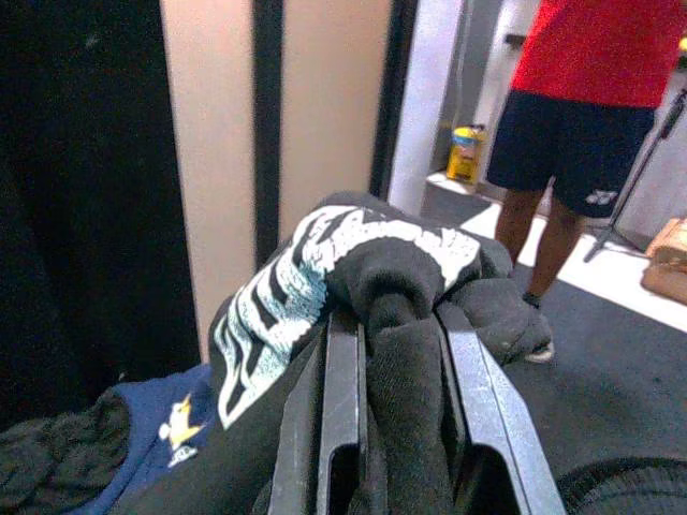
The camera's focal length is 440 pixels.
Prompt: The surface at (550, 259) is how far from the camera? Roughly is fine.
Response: Approximately 52 in.

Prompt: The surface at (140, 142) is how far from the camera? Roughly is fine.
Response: Approximately 14 in.

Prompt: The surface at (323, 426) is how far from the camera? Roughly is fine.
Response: Approximately 3 in.

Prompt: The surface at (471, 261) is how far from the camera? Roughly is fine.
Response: Approximately 4 in.

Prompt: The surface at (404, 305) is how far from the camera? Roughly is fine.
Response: Approximately 4 in.

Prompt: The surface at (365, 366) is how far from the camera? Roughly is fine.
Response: Approximately 3 in.

